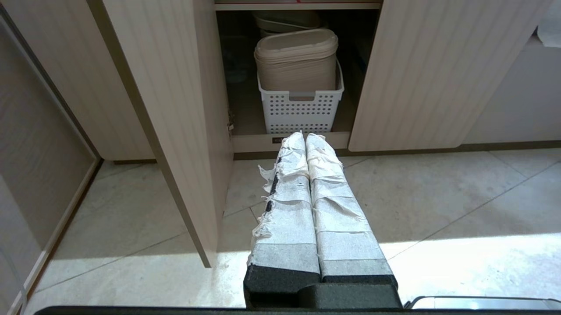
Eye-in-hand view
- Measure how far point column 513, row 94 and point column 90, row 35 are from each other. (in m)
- Around 1.203 metres.
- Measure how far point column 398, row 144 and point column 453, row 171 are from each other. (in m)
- Around 0.222 metres.
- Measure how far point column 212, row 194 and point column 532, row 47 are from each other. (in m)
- Around 0.950 metres.
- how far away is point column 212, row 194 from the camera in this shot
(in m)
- Around 0.701 metres.
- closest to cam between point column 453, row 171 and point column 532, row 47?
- Point column 532, row 47.
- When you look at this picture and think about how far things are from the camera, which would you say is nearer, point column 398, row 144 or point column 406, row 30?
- Point column 406, row 30.
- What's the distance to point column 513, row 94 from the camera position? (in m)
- Around 0.877 metres.
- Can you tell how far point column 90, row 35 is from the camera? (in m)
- Around 0.659 metres.
